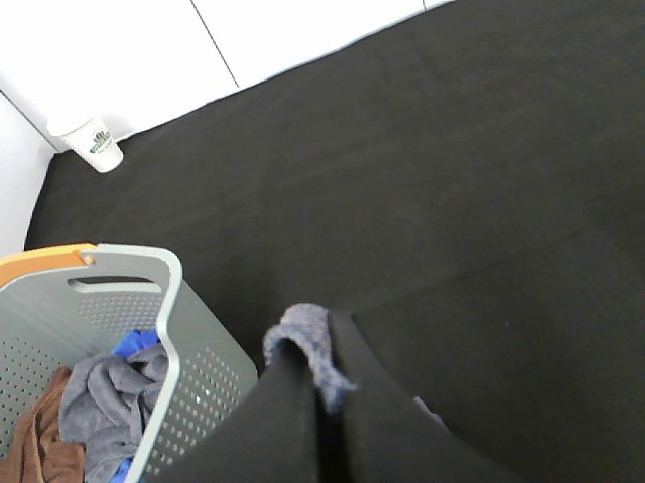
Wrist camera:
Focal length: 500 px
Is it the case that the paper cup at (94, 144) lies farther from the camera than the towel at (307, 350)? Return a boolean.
true
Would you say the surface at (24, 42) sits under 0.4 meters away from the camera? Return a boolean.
false
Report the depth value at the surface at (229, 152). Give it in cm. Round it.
86 centimeters
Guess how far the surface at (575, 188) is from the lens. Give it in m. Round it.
0.57 meters
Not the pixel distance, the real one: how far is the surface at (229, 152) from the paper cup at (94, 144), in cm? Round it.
26 centimeters
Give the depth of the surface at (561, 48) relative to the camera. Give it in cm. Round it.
74 centimeters
